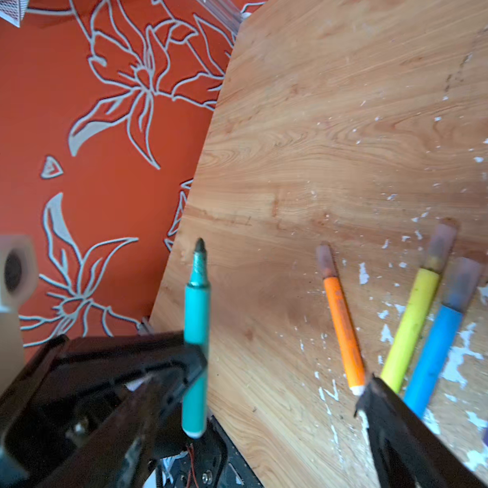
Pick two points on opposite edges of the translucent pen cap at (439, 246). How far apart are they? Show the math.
Physical size ≈ 3.5 cm
Endpoints: (431, 270), (447, 225)
Size in the image = √((447 − 431)² + (270 − 225)²) = 48 px
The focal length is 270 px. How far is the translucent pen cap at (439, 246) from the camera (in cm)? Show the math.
Depth = focal length × physical size ÷ size in the image = 270 × 3.5 ÷ 48 = 19.7 cm
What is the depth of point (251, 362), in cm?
34.6
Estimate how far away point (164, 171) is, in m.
0.650
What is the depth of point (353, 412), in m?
0.238
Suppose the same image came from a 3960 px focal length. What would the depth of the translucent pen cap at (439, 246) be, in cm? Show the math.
Depth = focal length × physical size ÷ size in the image = 3960 × 3.5 ÷ 48 = 288.8 cm
